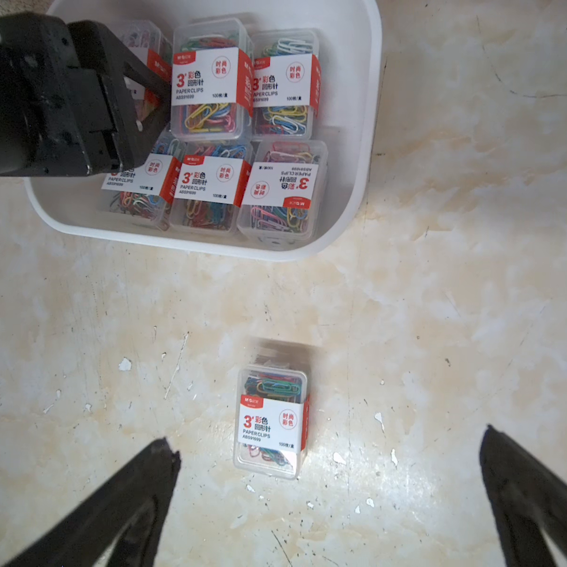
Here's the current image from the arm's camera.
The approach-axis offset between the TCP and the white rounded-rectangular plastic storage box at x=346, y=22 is 19 centimetres.
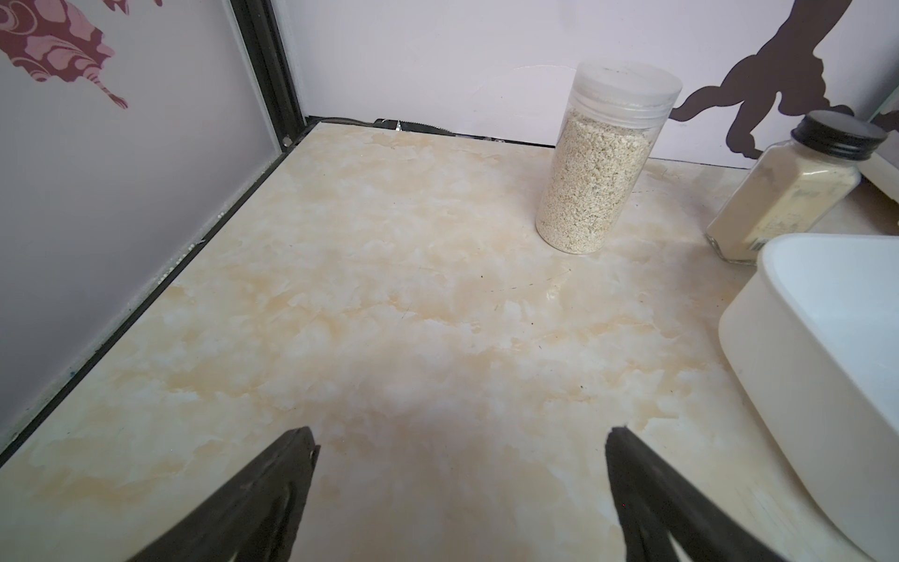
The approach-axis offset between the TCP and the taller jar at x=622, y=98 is 15 centimetres.
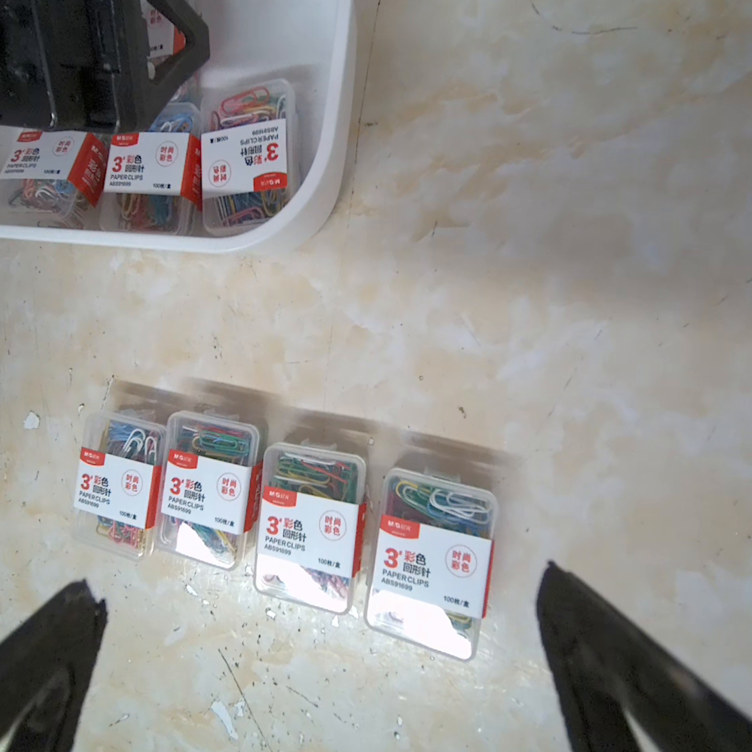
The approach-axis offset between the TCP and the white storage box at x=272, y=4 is 25 centimetres.
